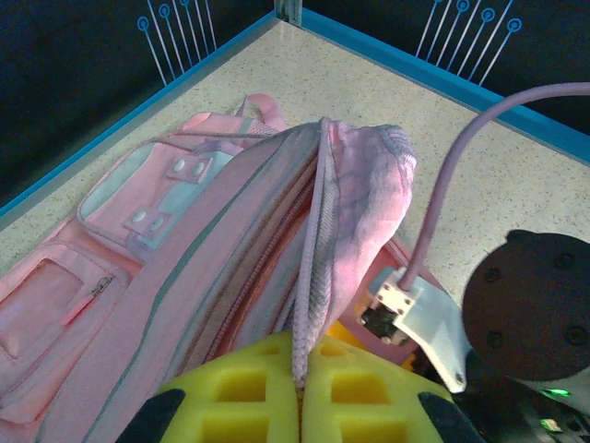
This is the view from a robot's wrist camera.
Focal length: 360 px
What's nearer the camera in this picture, the point at column 463, row 215 or the point at column 589, row 120?
A) the point at column 589, row 120 B) the point at column 463, row 215
B
What's the depth to the point at column 379, row 186?
A) 10.5 cm B) 2.7 cm C) 1.4 cm D) 5.4 cm
A
Along the viewing direction, how far away is the point at column 513, row 161?
A) 22.4 cm B) 99.2 cm C) 208.6 cm D) 47.2 cm
D
what is distance of the point at column 476, row 242 to the camera
A) 25.3 cm B) 40.9 cm
B
Pick the farther one: the point at column 84, row 350 or the point at column 512, row 372.
A) the point at column 512, row 372 B) the point at column 84, row 350
B
